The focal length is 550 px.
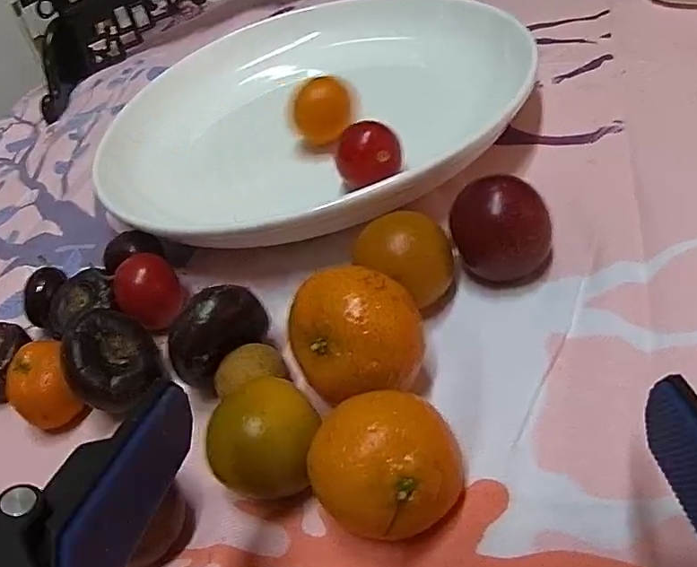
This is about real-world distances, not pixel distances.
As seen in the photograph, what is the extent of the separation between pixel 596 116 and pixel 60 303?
27.4cm

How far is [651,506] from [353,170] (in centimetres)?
17.2

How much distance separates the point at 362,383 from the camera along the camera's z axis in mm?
157

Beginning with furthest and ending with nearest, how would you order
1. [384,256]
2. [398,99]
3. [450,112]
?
1. [398,99]
2. [450,112]
3. [384,256]

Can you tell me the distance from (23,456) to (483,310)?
0.652 feet

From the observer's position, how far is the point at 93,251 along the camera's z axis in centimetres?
28.7

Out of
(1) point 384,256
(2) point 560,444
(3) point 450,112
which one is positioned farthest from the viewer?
(3) point 450,112

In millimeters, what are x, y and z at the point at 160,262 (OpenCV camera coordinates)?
(-80, -8, 225)

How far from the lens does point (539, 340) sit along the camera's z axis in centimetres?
17.3

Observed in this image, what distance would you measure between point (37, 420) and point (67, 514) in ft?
0.49

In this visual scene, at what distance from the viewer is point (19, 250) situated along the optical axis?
0.31 meters

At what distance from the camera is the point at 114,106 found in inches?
17.53

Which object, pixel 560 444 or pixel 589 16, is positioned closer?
pixel 560 444

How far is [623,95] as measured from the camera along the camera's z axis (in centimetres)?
25.3

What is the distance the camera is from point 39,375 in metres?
0.20

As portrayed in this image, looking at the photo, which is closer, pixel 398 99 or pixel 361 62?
pixel 398 99

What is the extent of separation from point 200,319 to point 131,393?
4.4cm

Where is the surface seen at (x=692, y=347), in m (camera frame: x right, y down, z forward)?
(0.107, 0.023, 0.149)

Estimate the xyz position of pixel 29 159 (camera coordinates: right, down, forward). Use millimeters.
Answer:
(-297, -104, 437)

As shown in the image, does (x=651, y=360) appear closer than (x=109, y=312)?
Yes

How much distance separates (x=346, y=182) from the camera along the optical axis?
0.835 feet

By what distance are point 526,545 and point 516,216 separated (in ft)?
0.35

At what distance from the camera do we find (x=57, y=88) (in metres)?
0.50
